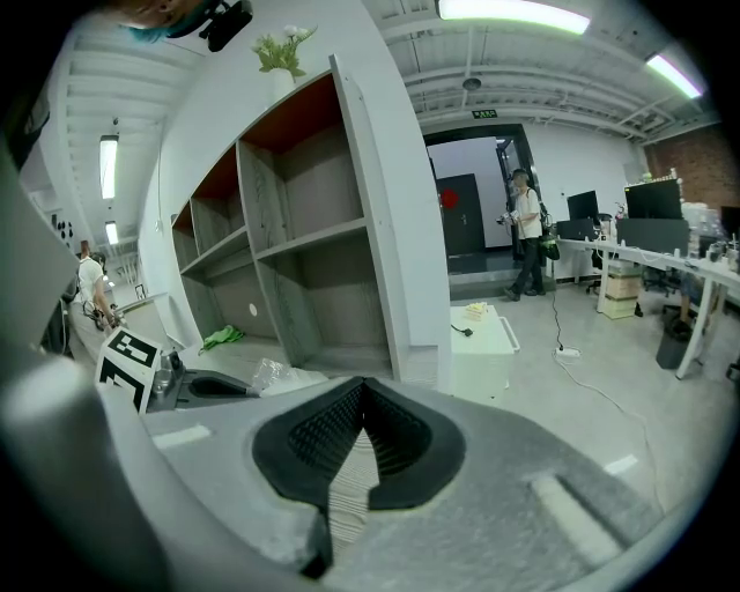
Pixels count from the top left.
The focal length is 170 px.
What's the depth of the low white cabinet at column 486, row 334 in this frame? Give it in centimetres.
64.4 cm.
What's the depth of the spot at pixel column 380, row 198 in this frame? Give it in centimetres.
26.9 cm.
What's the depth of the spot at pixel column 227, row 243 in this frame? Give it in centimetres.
34.6 cm.
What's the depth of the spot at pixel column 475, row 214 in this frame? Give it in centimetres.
331.6 cm.
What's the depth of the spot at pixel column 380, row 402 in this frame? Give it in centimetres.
8.6 cm.
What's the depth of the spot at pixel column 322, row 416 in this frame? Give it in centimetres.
6.8 cm.
